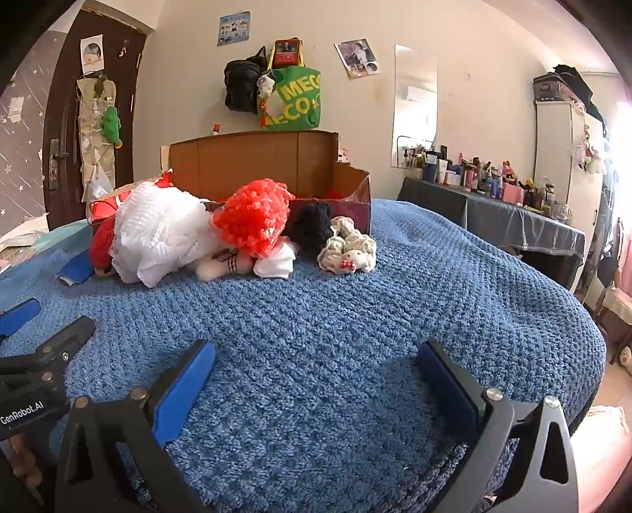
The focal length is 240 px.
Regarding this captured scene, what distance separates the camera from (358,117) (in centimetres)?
118.3

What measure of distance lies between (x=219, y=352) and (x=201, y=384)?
0.023 metres

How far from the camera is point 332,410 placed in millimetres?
79

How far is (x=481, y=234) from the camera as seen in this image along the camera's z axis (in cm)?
80.2

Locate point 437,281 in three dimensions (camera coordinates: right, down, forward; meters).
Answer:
(0.095, 0.006, 0.173)

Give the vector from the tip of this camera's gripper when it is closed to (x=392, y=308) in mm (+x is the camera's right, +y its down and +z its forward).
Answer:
(45, -16, 12)

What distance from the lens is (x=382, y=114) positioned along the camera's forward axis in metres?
1.173

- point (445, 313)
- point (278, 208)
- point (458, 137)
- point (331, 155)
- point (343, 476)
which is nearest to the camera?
point (343, 476)

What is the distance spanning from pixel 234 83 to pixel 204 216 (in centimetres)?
124.2

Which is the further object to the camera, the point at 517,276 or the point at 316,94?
the point at 316,94

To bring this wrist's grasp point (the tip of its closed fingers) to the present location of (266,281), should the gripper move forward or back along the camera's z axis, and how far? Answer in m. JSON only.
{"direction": "forward", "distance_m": 0.038}

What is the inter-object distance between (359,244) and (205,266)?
12.3 cm

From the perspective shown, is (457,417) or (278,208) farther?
(278,208)

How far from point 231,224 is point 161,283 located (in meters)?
0.075

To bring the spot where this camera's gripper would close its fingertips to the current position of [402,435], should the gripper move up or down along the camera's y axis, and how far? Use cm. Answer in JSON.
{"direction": "down", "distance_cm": 2.1}

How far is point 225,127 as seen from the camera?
1.172m

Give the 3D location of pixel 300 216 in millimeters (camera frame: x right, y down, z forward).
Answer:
(-13, -48, 195)

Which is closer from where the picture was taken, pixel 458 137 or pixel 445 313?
pixel 445 313

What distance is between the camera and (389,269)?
0.632 ft

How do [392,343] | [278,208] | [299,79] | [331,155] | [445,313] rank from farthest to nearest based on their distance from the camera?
[299,79] → [331,155] → [278,208] → [445,313] → [392,343]

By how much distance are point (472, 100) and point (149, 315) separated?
6.357 feet

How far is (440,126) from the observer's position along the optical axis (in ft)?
3.890

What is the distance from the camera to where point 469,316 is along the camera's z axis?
0.131 meters

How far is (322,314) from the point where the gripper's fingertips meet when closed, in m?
0.015

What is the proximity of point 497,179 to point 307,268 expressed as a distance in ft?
5.296

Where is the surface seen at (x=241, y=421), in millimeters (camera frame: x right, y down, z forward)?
(-27, 53, 72)

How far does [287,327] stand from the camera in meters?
0.124
